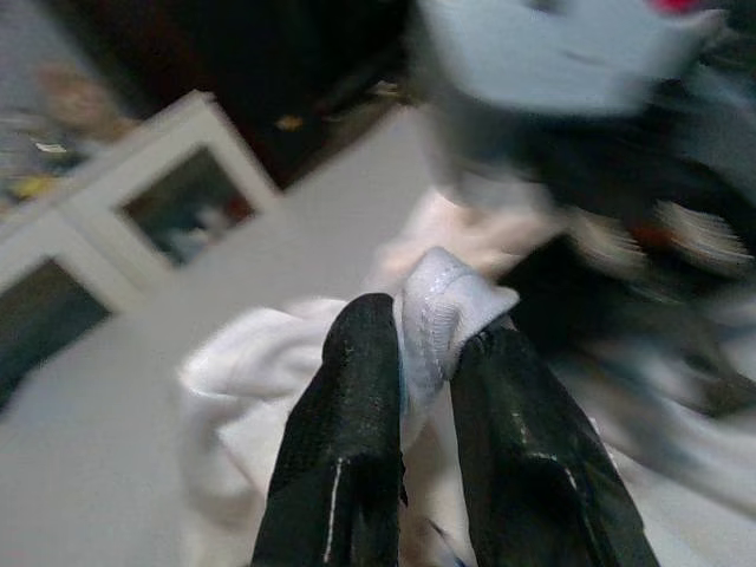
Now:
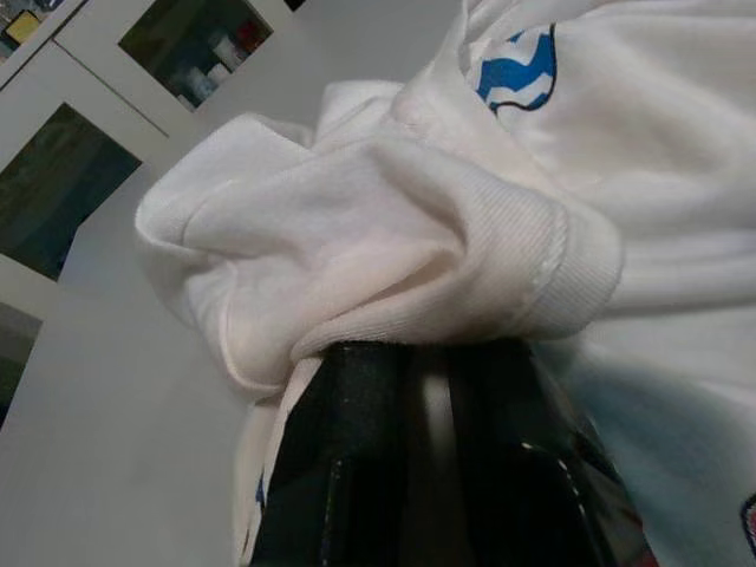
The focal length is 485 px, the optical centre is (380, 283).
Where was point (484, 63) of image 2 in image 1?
hidden
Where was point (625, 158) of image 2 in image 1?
hidden
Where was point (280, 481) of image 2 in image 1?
on the gripper
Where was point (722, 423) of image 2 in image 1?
out of view
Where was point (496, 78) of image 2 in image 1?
hidden
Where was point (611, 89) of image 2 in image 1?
hidden
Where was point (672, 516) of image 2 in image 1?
out of view
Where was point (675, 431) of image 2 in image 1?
out of view
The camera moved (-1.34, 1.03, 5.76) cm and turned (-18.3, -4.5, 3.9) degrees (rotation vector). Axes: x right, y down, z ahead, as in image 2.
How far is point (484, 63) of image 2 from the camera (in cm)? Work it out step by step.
Match in image 1: hidden, so can't triangulate
Depth by eye ≈ 13.0 cm
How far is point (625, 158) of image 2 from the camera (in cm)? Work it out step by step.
Match in image 1: hidden, so can't triangulate
Depth by eye ≈ 10.5 cm
